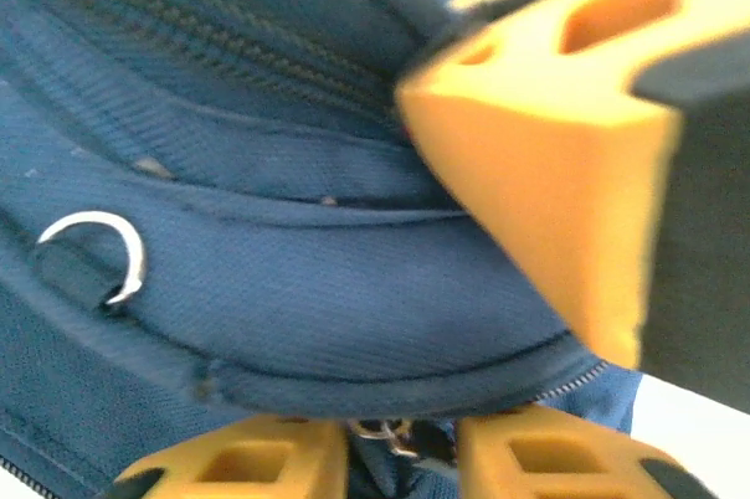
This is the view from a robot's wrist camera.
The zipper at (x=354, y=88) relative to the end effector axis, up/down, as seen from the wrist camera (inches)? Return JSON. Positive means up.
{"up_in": 2.4}
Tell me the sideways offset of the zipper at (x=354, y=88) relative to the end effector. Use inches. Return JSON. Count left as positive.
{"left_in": 0.2}
